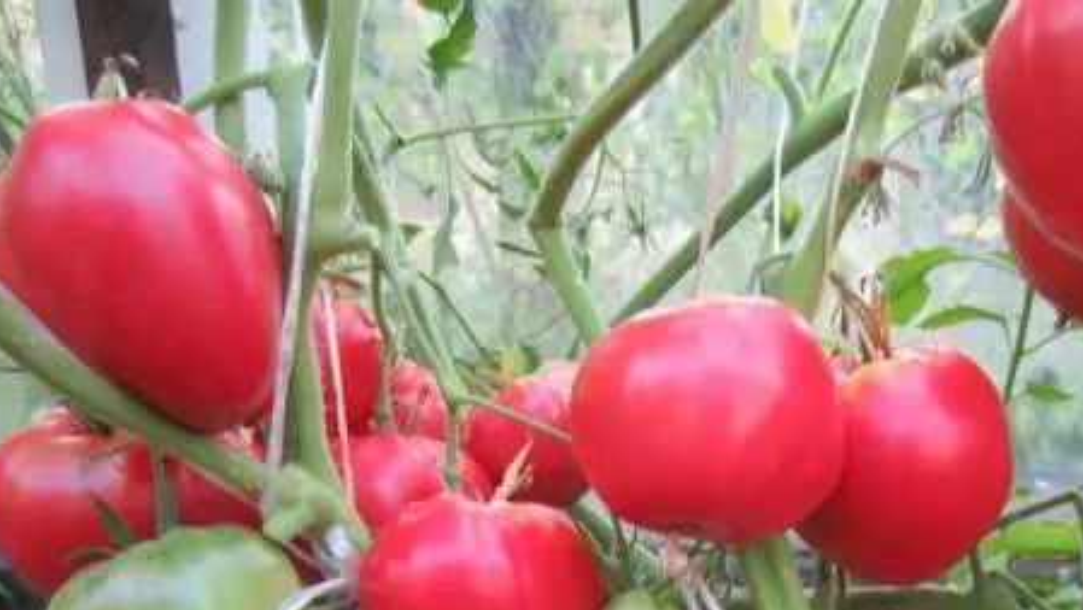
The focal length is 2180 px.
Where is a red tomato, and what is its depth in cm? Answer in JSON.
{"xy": [143, 256], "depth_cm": 63.2}
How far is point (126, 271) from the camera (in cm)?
63.4
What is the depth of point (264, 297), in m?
0.66
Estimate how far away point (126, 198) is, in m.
0.63
